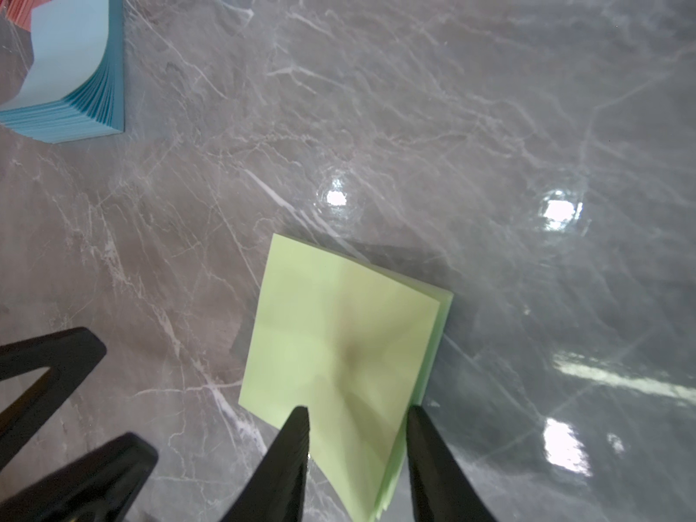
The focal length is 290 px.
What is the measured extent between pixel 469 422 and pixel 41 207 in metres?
0.294

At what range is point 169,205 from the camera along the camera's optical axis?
0.530 ft

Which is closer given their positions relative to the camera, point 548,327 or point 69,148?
point 548,327

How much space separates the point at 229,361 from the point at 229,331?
0.048 feet

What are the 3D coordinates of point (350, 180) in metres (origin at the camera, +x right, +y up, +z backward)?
(0.001, 0.031, -0.120)

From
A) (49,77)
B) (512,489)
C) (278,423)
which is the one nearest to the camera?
(512,489)

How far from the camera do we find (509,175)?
97 mm

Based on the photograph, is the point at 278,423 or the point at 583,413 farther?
the point at 278,423

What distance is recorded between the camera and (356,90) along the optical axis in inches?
4.59

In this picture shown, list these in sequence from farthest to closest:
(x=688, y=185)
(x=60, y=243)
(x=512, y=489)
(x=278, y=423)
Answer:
(x=60, y=243), (x=278, y=423), (x=512, y=489), (x=688, y=185)

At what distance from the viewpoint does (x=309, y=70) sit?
0.407 feet

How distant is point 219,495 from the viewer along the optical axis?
0.161 metres

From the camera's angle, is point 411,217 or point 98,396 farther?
point 98,396

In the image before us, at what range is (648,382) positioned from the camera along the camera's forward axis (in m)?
0.086

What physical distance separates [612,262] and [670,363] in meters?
0.031

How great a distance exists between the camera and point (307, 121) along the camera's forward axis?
0.413ft

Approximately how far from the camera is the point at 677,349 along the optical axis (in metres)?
0.083

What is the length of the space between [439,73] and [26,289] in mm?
310

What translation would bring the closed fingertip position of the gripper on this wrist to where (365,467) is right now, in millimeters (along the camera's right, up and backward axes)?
(2, -18, -7)

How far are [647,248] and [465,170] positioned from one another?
58 mm

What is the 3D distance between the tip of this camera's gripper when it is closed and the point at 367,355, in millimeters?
20

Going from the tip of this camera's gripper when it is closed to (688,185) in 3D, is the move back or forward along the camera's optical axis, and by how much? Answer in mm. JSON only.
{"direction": "back", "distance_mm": 17}

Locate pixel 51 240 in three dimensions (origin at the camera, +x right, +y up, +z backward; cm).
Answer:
(-20.5, 1.3, -21.0)

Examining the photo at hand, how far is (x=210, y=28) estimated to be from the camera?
14.3cm

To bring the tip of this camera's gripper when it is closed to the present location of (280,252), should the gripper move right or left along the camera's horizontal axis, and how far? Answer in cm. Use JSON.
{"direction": "left", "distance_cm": 3.3}

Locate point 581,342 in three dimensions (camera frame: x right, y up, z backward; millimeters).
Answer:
(76, -25, -92)

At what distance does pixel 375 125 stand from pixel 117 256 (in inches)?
6.76
